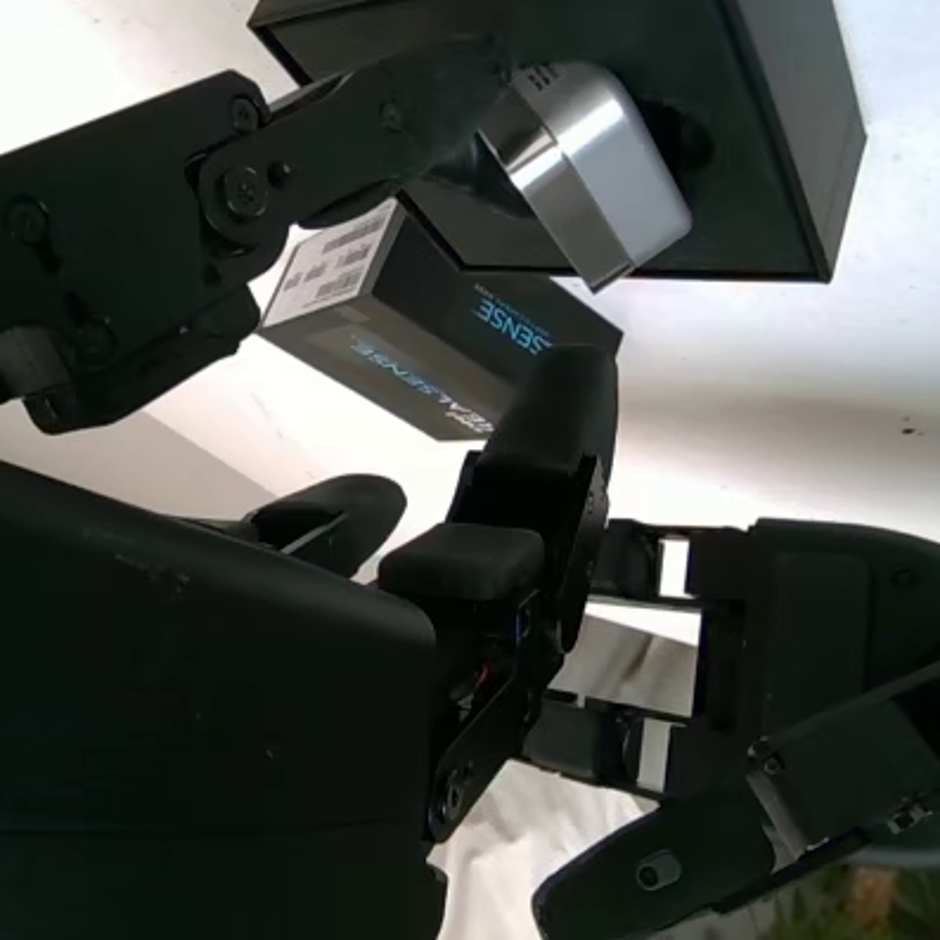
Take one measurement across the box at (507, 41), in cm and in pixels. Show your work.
Actual size ≈ 10.5 cm
Endpoints: (264, 41), (841, 41)
Apparent size = 841 − 264 = 577 px
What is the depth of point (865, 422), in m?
0.309
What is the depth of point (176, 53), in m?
0.272
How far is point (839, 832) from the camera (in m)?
0.190
